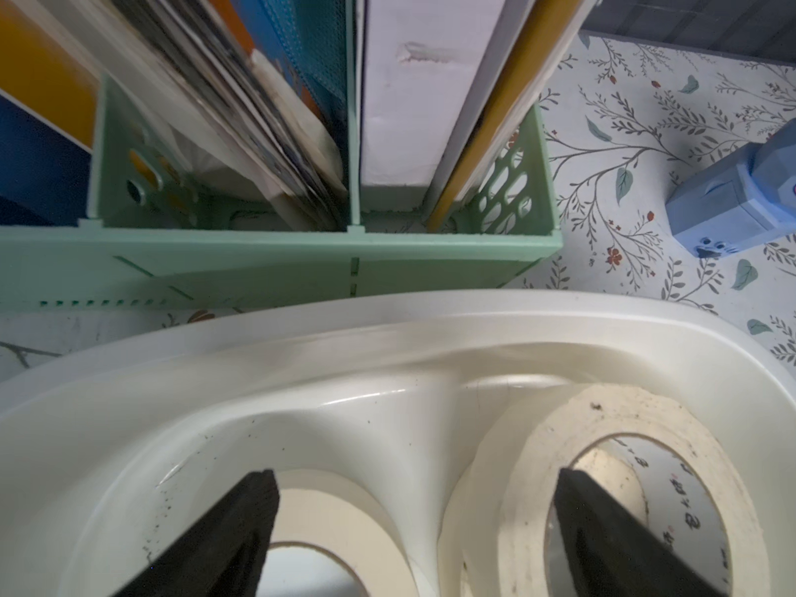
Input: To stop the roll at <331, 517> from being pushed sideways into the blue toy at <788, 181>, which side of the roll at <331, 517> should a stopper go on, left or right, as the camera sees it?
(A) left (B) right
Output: (B) right
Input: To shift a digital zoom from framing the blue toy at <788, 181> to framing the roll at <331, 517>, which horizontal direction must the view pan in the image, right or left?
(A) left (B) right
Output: (A) left
